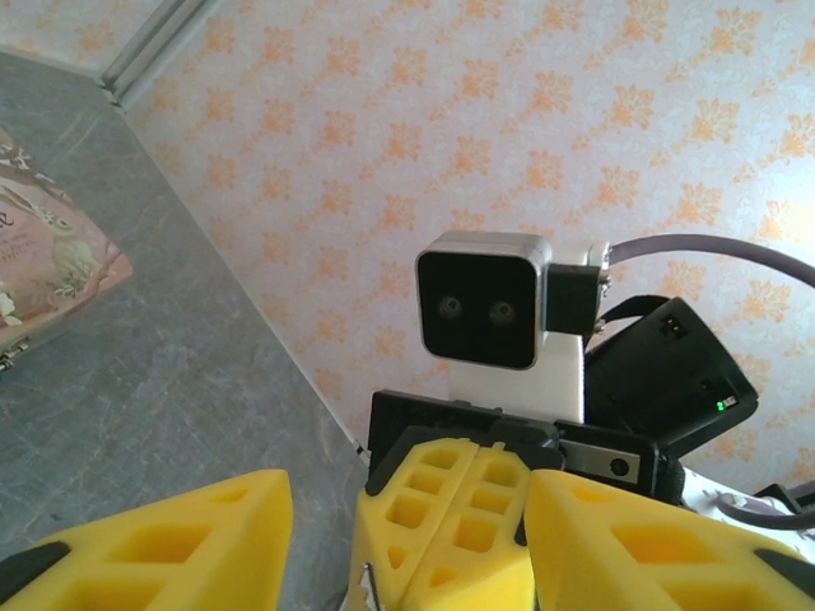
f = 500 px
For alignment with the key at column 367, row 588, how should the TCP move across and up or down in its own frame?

0.9 centimetres left; 3.7 centimetres down

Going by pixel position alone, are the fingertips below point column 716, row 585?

no

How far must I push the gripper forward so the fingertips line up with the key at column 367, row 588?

0.6 centimetres

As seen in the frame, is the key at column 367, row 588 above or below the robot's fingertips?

below

